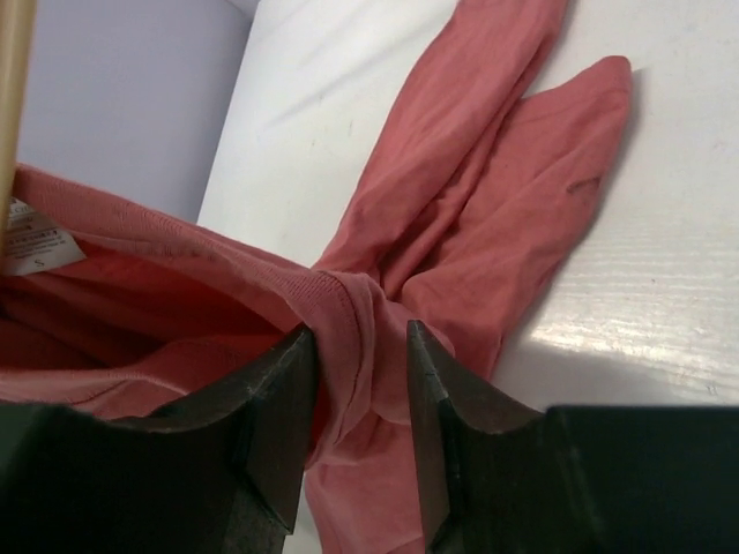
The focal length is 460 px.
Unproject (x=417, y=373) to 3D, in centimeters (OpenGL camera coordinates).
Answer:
(0.9, -2.5, -11.2)

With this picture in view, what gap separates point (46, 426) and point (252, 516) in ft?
0.165

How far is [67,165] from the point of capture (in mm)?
638

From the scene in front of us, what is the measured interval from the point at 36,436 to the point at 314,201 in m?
0.438

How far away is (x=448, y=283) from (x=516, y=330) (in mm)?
48

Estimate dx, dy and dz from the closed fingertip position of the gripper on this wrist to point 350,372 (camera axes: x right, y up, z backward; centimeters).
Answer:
(-0.4, -1.4, -0.3)

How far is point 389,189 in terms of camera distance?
0.302 metres

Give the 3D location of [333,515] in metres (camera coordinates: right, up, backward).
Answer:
(-0.029, -0.153, -0.284)

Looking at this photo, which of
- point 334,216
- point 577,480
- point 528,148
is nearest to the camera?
point 577,480

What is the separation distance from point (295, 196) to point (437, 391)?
0.433 m

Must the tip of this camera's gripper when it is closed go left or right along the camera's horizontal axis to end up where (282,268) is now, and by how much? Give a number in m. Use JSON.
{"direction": "left", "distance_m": 0.025}

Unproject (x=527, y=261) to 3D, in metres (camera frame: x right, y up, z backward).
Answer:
(0.078, 0.006, -0.240)

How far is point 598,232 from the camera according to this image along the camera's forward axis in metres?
0.234

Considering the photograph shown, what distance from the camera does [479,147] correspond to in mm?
294

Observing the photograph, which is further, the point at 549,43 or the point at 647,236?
the point at 549,43

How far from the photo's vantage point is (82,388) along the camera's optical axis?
6.03 inches

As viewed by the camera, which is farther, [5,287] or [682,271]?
[682,271]

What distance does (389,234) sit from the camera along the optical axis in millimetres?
302

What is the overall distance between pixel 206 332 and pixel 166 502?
0.124 m

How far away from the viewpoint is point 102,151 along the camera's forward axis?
2.185 feet

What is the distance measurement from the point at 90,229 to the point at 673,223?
0.234 meters

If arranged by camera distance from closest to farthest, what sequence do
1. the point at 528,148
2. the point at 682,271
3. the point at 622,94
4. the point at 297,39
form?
1. the point at 682,271
2. the point at 622,94
3. the point at 528,148
4. the point at 297,39

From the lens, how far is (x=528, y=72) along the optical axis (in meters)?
0.286

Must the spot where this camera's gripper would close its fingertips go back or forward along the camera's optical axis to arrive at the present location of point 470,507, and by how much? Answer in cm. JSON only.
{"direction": "back", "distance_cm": 9.0}

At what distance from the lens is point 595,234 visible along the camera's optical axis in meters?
0.235

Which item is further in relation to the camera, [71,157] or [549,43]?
[71,157]

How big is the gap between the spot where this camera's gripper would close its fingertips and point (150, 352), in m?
0.081
